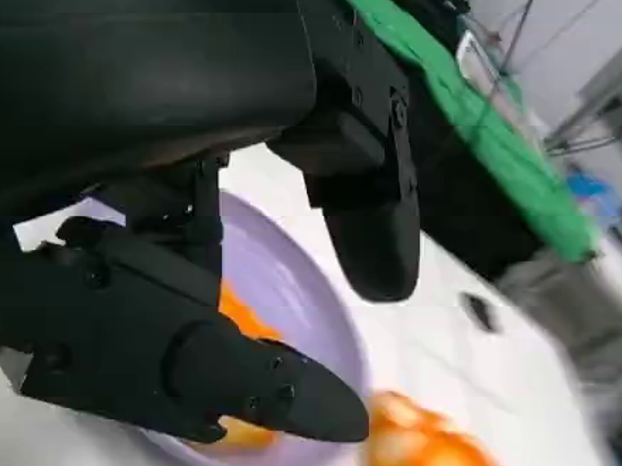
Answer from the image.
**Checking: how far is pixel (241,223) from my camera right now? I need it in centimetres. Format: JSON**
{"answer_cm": 39.0}

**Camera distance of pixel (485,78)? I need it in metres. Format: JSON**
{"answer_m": 1.167}

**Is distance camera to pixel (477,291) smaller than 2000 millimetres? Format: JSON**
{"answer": true}

